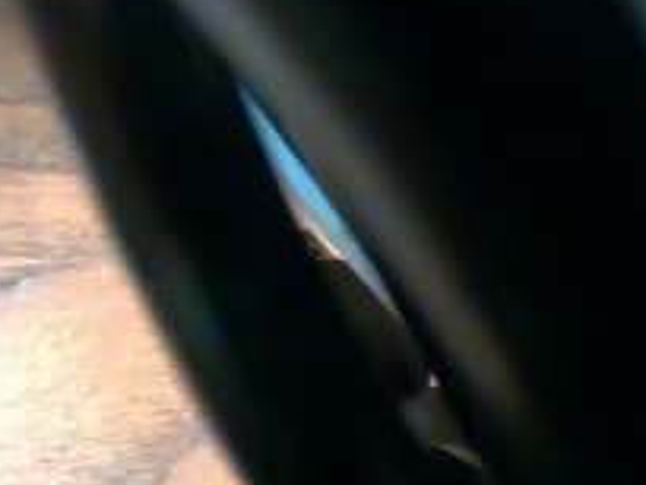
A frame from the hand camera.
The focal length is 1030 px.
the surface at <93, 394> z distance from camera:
15.2 centimeters
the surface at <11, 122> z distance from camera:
12.6 centimeters
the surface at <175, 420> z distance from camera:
16.4 centimeters
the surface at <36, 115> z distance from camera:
12.8 centimeters
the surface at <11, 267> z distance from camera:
13.5 centimeters
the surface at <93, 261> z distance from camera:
14.2 centimeters
